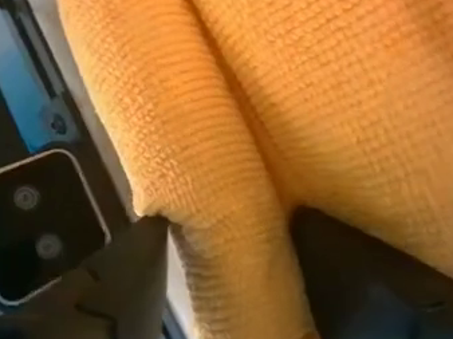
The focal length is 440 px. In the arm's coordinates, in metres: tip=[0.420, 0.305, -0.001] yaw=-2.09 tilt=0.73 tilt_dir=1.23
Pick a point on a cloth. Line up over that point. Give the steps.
Cloth: pixel (314, 74)
Spot straight below the gripper: (231, 221)
Offset right in the picture ≈ 0.019 m
Offset up in the picture ≈ 0.043 m
Picture right, in the arm's axes = (cos(yaw), sin(yaw)) = (cos(-2.09), sin(-2.09)) = (-0.496, -0.868)
Picture up, in the arm's axes = (-sin(yaw), cos(yaw)) = (0.868, -0.496)
Move = offset right × picture right + offset up × picture up = 0.019 × (-0.496, -0.868) + 0.043 × (0.868, -0.496) = (0.028, -0.038) m
Target = tip + move = (0.420, 0.305) + (0.028, -0.038) = (0.448, 0.267) m
Length of the move = √(0.028² + (-0.038)²) = 0.047 m
Lined up to begin with (within 0.02 m)? 0.047 ≥ 0.02, so no
